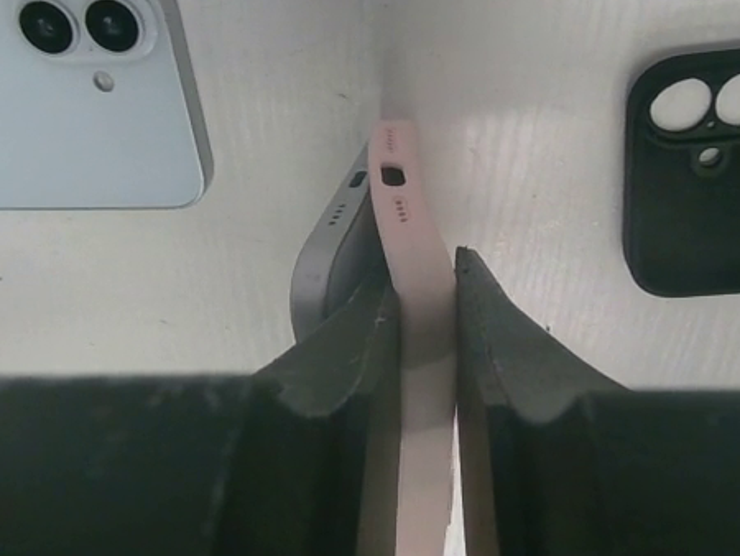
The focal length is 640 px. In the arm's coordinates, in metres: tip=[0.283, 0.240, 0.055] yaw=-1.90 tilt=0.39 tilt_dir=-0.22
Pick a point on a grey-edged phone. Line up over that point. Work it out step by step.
Grey-edged phone: pixel (331, 255)
Where the gripper would land: (430, 263)
Offset right in the image ≈ -0.018 m
Offset up in the image ≈ 0.013 m
Image right, in the arm's axes = (cos(yaw), sin(yaw)) = (cos(-1.90), sin(-1.90)) = (-0.323, -0.946)
Image up, in the arm's axes = (-sin(yaw), cos(yaw)) = (0.946, -0.323)
Move = offset right × image right + offset up × image up = -0.018 × (-0.323, -0.946) + 0.013 × (0.946, -0.323) = (0.018, 0.013) m
New position = tip + move = (0.283, 0.240) + (0.018, 0.013) = (0.301, 0.253) m
Length of the move = √(0.018² + 0.013²) = 0.022 m
Lined up before the move (within 0.02 m)? 0.022 ≥ 0.02, so no
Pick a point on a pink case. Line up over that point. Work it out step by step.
Pink case: pixel (405, 262)
Where the gripper would land: (430, 263)
Offset right in the image ≈ -0.003 m
Offset up in the image ≈ 0.017 m
Image right, in the arm's axes = (cos(yaw), sin(yaw)) = (cos(-1.90), sin(-1.90)) = (-0.323, -0.946)
Image up, in the arm's axes = (-sin(yaw), cos(yaw)) = (0.946, -0.323)
Move = offset right × image right + offset up × image up = -0.003 × (-0.323, -0.946) + 0.017 × (0.946, -0.323) = (0.017, -0.003) m
New position = tip + move = (0.283, 0.240) + (0.017, -0.003) = (0.300, 0.237) m
Length of the move = √(0.017² + (-0.003)²) = 0.017 m
Lined up before the move (within 0.02 m)? 0.017 < 0.02, so yes
